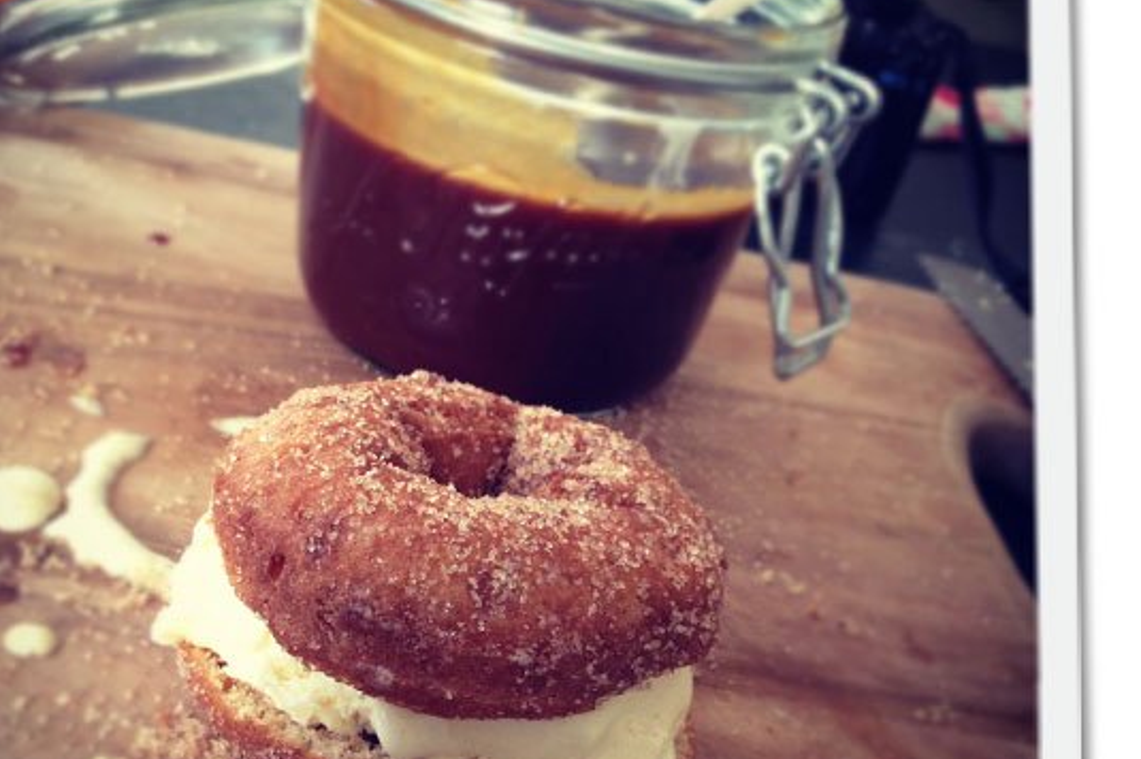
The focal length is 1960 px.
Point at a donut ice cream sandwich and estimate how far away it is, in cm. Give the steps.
Position in the image: (446, 612)
Opposite edges: (190, 544), (689, 676)
Apparent span = sqrt((689 - 190)**2 + (676 - 544)**2) = 516 px
Physical span ~ 9.3 cm
Distance = focal length * physical span / apparent span = 1960 * 9.3 / 516 = 35.3 cm
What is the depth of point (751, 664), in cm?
38.6
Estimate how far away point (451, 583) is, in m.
0.337
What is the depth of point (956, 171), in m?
0.407
